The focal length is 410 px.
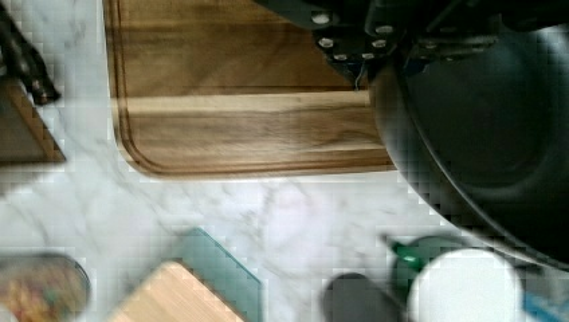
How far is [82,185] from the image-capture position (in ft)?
1.422

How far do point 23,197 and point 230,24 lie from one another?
27.8cm

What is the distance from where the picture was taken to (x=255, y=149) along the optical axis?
445 millimetres

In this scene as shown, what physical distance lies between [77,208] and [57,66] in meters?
0.148

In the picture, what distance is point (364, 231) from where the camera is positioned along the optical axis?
47.5cm

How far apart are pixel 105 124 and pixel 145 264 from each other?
0.154m

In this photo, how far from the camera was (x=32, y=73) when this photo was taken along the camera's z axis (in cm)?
35.2

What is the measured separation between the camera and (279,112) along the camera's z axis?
44.5 centimetres

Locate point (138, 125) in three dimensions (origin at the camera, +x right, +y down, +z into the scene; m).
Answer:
(-0.157, -0.033, 0.430)

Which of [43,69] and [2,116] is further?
[2,116]

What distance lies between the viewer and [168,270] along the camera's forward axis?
29.3cm

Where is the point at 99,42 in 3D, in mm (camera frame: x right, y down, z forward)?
(-196, -118, 428)

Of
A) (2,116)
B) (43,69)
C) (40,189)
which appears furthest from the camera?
(40,189)

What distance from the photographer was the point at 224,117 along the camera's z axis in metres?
0.439

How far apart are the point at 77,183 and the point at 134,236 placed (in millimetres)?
81

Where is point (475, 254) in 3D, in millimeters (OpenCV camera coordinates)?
(177, 93, 398)

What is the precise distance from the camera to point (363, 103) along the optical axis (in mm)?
454

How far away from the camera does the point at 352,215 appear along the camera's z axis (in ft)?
1.552

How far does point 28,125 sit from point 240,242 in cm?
24.5

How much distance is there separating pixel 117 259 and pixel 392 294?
0.984 feet

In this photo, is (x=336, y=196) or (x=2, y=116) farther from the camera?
(x=336, y=196)

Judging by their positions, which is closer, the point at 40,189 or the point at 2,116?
the point at 2,116

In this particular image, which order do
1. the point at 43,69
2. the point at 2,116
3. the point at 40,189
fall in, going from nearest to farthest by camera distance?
the point at 43,69 → the point at 2,116 → the point at 40,189
